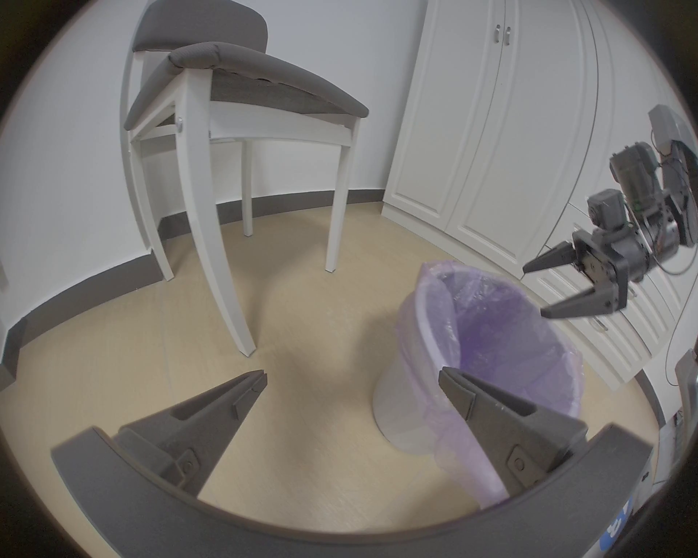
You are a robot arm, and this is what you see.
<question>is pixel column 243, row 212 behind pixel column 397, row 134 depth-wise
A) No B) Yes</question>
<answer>A)</answer>
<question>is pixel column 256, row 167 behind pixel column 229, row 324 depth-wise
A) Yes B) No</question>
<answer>A)</answer>
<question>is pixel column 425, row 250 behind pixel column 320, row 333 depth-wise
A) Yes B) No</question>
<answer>A)</answer>
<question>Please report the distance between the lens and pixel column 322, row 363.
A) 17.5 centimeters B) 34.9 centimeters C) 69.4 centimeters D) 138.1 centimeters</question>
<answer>B)</answer>
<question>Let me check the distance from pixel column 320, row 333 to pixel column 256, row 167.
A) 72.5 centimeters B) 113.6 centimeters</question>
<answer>A)</answer>
